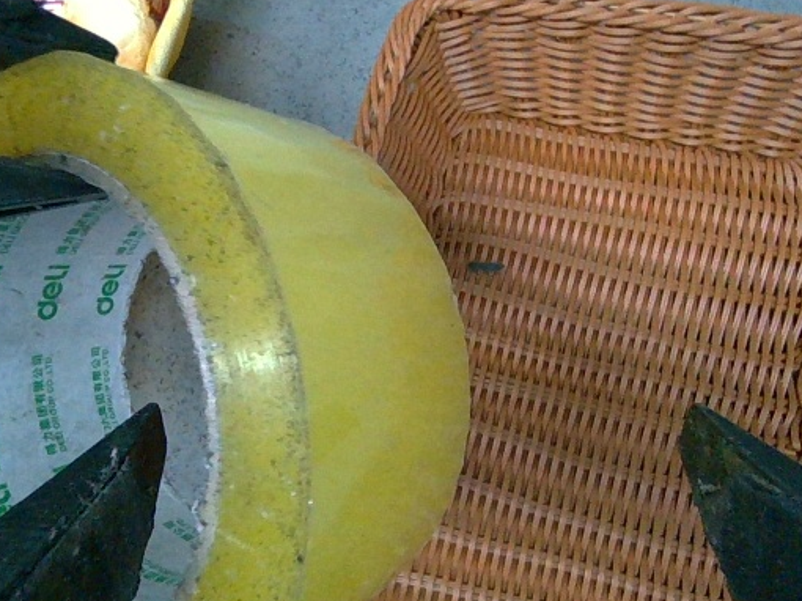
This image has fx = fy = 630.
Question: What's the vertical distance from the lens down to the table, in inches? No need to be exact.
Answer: It's 12 in up.

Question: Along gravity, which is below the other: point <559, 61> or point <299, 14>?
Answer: Point <299, 14> is lower.

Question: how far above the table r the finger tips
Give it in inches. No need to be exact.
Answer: The drop is 8 in.

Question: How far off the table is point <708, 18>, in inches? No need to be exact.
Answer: It's 3 in up.

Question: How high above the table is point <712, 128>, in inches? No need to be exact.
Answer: It's 1 in up.

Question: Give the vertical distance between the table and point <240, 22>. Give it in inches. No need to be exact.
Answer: It's 0 in up.

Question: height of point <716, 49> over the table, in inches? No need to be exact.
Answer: Its height is 2 in.

